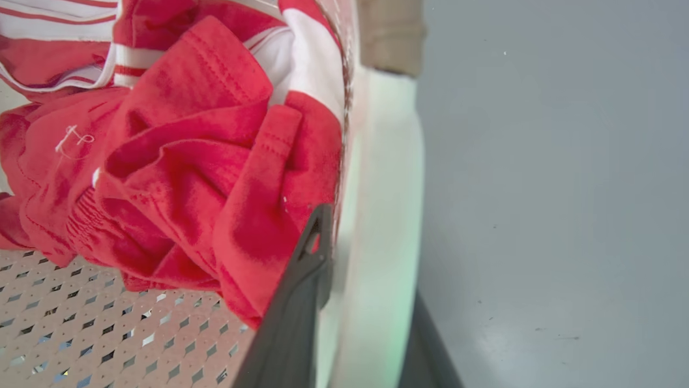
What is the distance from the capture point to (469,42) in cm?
40.2

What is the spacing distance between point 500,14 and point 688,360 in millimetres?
649

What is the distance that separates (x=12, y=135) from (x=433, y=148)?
0.420m

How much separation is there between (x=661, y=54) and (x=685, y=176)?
0.169m

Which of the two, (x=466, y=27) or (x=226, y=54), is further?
(x=466, y=27)

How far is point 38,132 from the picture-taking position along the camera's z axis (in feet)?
0.663

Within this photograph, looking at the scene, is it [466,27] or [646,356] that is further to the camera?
[646,356]

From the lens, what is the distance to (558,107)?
0.420 m

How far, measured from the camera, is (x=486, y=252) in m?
0.480

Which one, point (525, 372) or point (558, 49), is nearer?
point (558, 49)

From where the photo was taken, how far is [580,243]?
0.465 m

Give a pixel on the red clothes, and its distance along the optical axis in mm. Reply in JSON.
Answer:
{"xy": [186, 158], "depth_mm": 168}

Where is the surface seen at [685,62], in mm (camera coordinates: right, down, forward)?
(444, -171, 403)

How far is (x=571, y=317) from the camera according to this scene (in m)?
0.502

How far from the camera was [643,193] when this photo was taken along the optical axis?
0.437m

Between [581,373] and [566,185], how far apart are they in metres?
0.342

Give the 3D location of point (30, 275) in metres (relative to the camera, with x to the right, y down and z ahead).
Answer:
(-0.219, 0.057, 0.214)

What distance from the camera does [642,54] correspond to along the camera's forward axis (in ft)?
1.315
